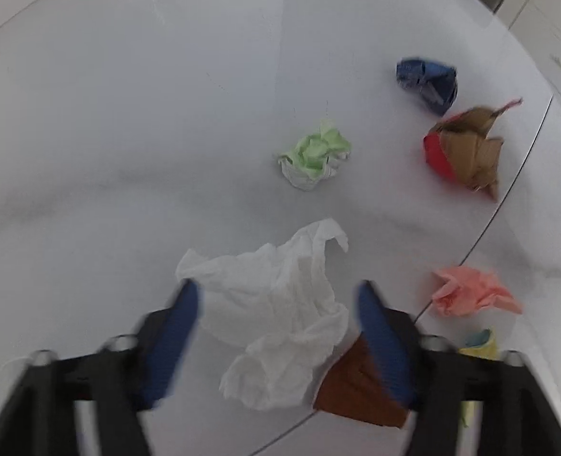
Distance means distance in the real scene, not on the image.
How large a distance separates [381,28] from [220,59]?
0.549ft

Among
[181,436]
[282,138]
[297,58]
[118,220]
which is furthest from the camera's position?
[297,58]

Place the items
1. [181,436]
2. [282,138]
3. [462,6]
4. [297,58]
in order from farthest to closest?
[462,6]
[297,58]
[282,138]
[181,436]

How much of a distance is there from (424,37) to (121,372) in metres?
0.358

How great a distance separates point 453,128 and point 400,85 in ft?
0.228

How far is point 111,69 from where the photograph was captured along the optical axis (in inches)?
7.65

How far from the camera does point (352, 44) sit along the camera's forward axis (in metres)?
0.220

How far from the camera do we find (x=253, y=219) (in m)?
0.164

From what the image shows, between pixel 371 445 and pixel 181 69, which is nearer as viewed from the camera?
pixel 371 445

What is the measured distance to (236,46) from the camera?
0.208 metres

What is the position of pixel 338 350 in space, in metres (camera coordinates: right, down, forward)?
(0.031, 0.065, 0.146)

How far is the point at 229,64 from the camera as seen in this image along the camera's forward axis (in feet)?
0.657

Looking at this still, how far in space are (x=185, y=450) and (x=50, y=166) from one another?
20.7 cm

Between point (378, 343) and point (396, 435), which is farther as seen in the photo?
point (396, 435)

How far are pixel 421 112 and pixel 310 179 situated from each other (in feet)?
0.402

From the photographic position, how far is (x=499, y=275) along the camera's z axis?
0.544 feet

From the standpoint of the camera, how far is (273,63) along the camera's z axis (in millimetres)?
203

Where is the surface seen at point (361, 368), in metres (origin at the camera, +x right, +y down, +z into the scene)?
(0.040, 0.070, 0.132)

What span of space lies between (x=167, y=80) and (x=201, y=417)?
0.226m

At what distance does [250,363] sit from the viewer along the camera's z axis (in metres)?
0.127

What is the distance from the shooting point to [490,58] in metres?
0.249

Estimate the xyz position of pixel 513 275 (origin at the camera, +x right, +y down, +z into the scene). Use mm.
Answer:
(173, 37, 167)

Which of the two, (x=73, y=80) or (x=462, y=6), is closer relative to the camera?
(x=73, y=80)
